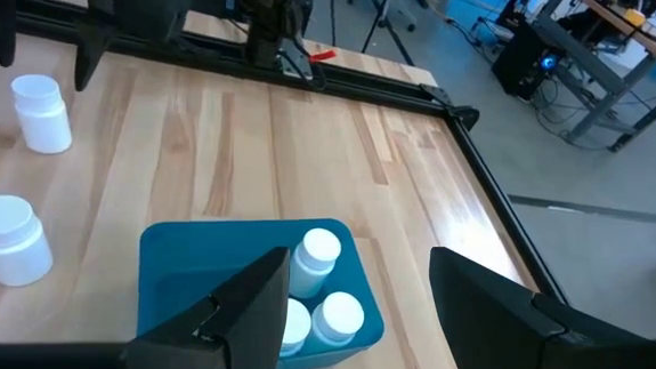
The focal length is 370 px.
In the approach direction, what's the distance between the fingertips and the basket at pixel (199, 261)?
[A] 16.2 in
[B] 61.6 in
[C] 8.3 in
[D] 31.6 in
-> C
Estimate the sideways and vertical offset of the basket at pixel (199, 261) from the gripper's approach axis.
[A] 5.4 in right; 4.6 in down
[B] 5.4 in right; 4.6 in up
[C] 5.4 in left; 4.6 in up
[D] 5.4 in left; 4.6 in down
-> D
